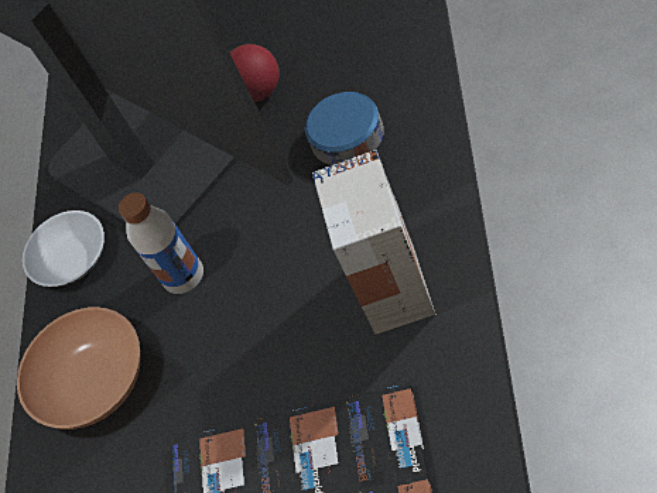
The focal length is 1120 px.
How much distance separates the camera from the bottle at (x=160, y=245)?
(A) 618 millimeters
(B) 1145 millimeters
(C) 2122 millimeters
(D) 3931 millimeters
(B)
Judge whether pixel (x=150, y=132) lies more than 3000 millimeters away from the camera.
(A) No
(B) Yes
(A)
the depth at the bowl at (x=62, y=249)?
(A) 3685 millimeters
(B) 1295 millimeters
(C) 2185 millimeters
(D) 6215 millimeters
(B)
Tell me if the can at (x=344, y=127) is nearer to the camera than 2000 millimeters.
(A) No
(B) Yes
(B)
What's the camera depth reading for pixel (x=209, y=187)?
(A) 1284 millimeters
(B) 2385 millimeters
(A)
